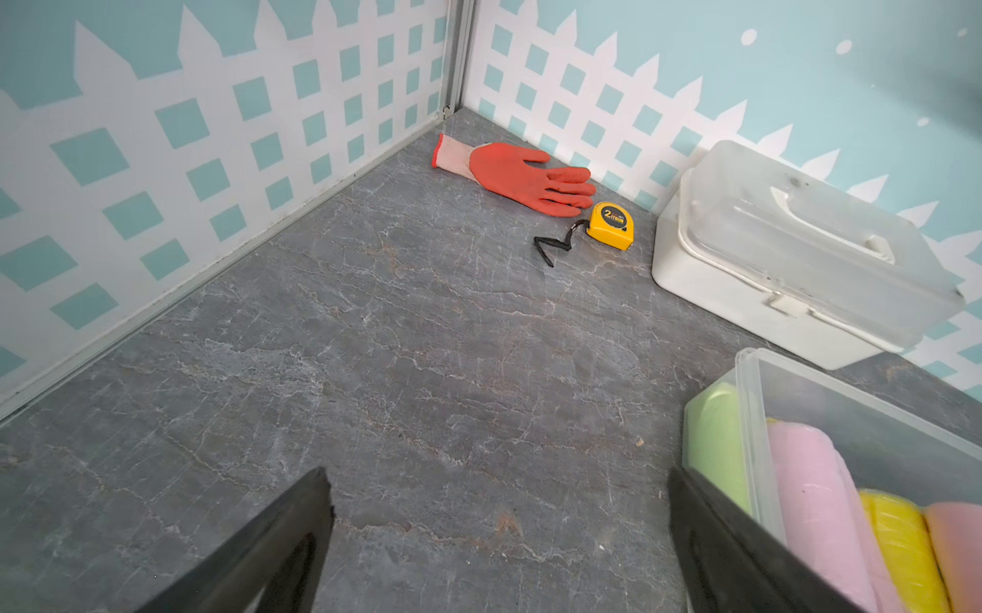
- Pushing the storage box at (823, 273) leftward: does that bring it nearer the image centre?
[A] no [B] yes
- B
- Should a hand pushing the yellow roll at (895, 516) toward the gripper rest on its left side, camera's view?
[A] yes [B] no
- B
